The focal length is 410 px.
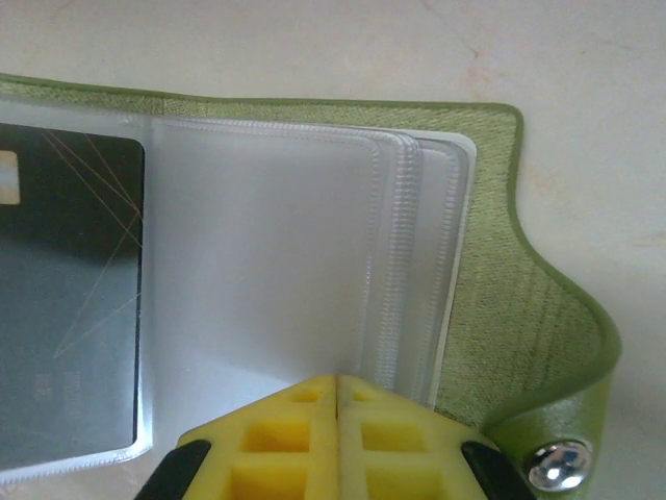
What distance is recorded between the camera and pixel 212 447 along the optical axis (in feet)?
0.206

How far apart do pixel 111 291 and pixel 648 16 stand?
4.85 inches

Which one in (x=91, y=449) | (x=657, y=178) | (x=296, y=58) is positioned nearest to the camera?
(x=657, y=178)

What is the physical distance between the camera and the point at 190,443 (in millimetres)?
63

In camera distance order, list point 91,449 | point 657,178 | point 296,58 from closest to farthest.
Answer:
point 657,178, point 296,58, point 91,449

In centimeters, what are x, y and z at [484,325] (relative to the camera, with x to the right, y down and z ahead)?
(3.0, 1.5, 8.0)

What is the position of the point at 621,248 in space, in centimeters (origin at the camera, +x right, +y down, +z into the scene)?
(4.9, 0.0, 6.9)

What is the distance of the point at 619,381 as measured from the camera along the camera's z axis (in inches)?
2.86

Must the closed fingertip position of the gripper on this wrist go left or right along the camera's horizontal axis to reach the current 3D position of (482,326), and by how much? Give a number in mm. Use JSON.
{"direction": "right", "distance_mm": 28}

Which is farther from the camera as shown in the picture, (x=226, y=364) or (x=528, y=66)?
(x=226, y=364)

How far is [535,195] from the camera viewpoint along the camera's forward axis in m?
0.073

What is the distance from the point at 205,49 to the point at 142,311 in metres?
0.072

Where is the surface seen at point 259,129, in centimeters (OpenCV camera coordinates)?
(-1.6, -2.7, 9.3)

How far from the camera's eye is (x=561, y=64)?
68mm

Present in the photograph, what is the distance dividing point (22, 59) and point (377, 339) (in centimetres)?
15.2

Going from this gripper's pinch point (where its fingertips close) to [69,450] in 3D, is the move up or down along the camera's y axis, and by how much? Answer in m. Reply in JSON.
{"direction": "down", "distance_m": 0.020}

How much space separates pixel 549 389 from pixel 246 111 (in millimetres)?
87

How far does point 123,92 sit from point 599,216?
0.120 m

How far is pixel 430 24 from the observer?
0.076 m

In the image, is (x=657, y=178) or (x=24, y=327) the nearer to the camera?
(x=657, y=178)

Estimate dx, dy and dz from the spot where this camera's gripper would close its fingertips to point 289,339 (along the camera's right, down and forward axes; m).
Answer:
(-0.011, -0.012, 0.005)

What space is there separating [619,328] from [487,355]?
0.023m

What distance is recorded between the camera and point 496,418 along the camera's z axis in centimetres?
7.6

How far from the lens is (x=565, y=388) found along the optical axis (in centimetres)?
7.2

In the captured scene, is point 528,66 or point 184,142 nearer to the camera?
point 528,66

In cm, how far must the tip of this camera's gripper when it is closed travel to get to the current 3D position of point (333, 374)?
0.6

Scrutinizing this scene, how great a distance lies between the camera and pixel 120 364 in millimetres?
110
